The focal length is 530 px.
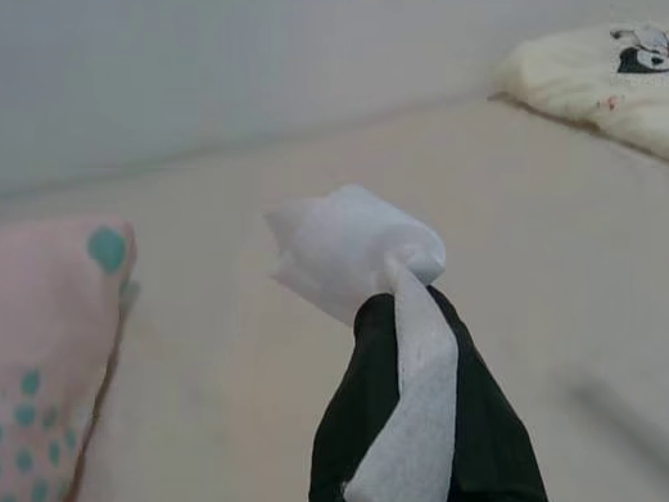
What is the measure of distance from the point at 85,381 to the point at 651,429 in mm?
370

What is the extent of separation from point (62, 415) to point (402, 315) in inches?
12.45

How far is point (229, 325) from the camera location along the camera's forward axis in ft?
1.497

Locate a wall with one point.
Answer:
(275, 26)

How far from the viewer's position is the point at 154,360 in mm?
434

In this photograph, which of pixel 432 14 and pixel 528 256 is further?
pixel 432 14

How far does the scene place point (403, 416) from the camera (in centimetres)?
6.3

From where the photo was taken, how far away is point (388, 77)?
0.840m

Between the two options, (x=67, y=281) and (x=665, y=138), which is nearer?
(x=67, y=281)

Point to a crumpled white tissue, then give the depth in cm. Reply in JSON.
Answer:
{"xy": [364, 258], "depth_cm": 11.8}

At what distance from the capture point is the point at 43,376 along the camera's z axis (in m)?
0.322

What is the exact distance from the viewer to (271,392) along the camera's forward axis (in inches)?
15.35

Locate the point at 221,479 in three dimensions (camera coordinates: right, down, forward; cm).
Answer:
(-7.1, 14.4, 33.8)

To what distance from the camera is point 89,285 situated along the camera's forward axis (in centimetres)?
39.2

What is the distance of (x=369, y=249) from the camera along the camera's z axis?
11.9 centimetres

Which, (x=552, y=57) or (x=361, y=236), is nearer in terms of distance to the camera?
(x=361, y=236)

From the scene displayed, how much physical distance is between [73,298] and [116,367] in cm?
8.3

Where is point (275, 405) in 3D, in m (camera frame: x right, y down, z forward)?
(-0.042, 0.111, 0.380)

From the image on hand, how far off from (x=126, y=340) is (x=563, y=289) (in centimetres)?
37.5
